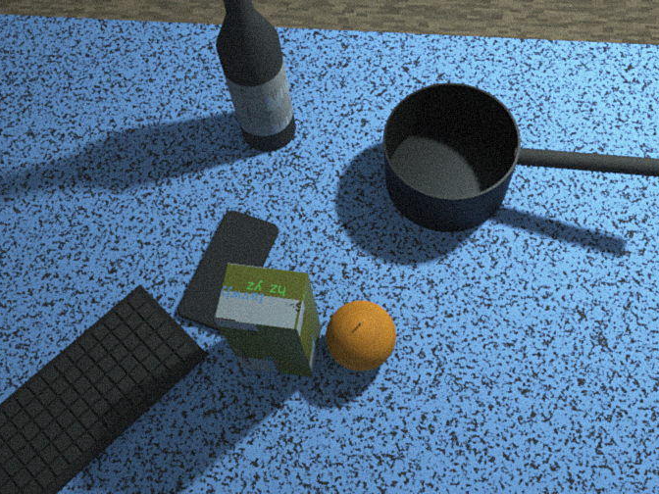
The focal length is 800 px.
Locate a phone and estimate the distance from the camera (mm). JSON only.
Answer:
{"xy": [225, 248], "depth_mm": 1046}

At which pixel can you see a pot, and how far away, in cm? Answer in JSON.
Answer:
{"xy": [469, 157], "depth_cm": 108.4}

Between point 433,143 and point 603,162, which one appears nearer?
point 603,162

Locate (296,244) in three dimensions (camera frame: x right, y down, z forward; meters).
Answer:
(-0.043, -0.003, 1.051)

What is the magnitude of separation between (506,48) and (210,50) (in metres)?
0.434

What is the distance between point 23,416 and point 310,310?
1.220 ft

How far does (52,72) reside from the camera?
1197 mm

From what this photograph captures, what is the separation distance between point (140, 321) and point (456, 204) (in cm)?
41.4

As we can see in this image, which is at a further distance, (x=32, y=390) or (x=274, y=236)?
(x=274, y=236)

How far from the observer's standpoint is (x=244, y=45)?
92.6cm

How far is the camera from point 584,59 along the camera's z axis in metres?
1.144

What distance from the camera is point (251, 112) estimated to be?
1.028m

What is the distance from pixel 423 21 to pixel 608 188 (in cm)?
111.6

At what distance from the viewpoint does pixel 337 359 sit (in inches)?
36.78

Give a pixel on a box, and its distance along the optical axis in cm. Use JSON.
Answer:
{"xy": [270, 319], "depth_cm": 82.1}

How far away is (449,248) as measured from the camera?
3.391 feet

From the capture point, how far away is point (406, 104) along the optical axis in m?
1.032

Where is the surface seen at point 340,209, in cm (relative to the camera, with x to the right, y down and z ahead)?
(1.5, -5.0, 106.8)

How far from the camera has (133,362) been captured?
3.217 feet
